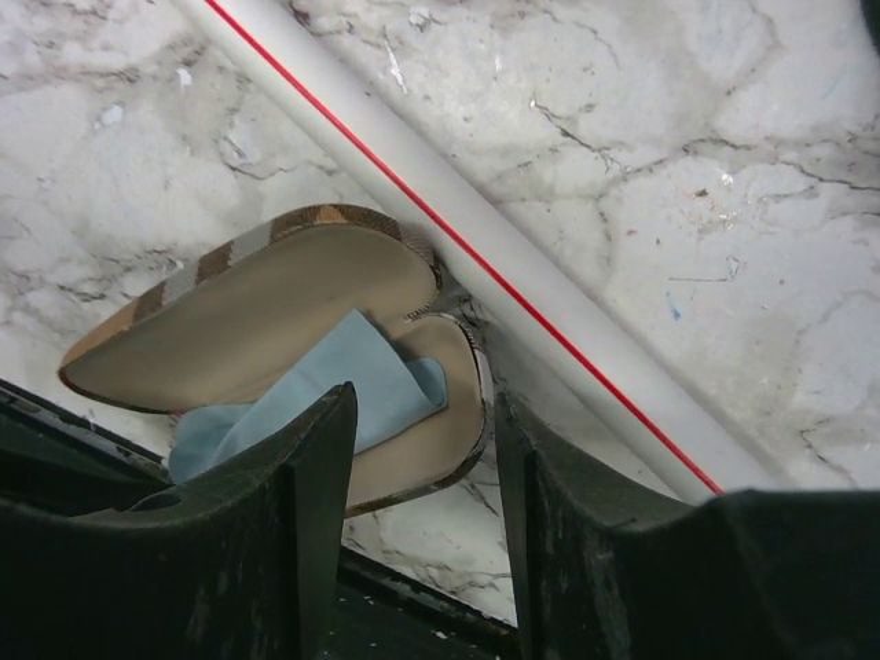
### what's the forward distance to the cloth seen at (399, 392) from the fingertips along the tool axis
Roughly 0.015 m.

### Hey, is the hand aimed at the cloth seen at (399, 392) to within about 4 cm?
yep

